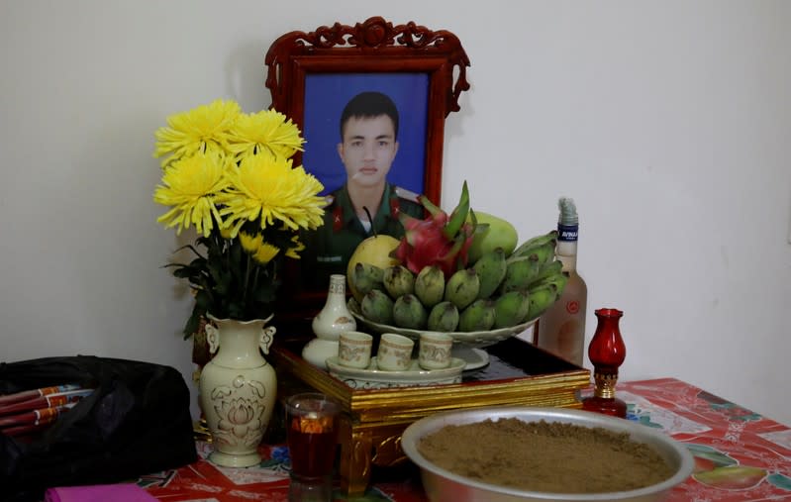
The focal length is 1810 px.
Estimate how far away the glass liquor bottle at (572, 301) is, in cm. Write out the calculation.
Opposite edges: (566, 197), (557, 356)
Physical size ≈ 22.6 cm
Size in pixels = √((566 - 557)² + (356 - 197)²) = 159 px
Distance = focal length × physical size / size in pixels = 1810 × 22.6 / 159 = 257.3 cm
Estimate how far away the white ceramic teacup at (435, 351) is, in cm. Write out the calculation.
Opposite edges: (435, 332), (435, 369)
Physical size ≈ 4.7 cm
Size in pixels = 369 - 332 = 37 px
Distance = focal length × physical size / size in pixels = 1810 × 4.7 / 37 = 229.9 cm
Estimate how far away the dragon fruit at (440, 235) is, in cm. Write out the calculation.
Opposite edges: (464, 180), (464, 267)
Physical size ≈ 11.3 cm
Size in pixels = 267 - 180 = 87 px
Distance = focal length × physical size / size in pixels = 1810 × 11.3 / 87 = 235.1 cm
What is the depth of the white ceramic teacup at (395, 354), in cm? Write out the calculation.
Opposite edges: (394, 333), (394, 371)
Physical size ≈ 4.7 cm
Size in pixels = 371 - 333 = 38 px
Distance = focal length × physical size / size in pixels = 1810 × 4.7 / 38 = 223.9 cm
